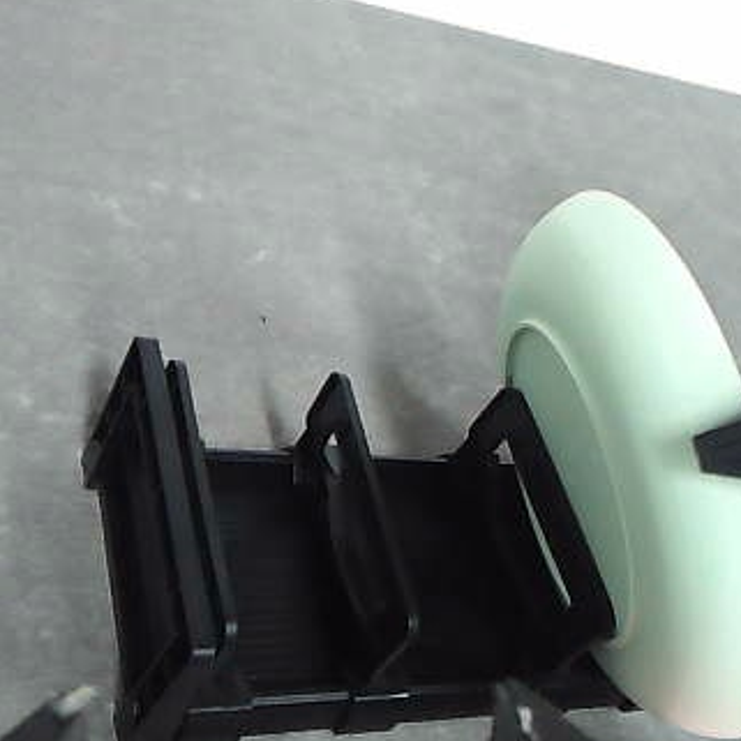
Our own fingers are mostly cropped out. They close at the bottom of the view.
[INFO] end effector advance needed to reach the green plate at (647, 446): 180 mm
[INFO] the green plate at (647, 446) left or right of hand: Right
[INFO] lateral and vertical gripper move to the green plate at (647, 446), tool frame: 101 mm to the right, 29 mm down
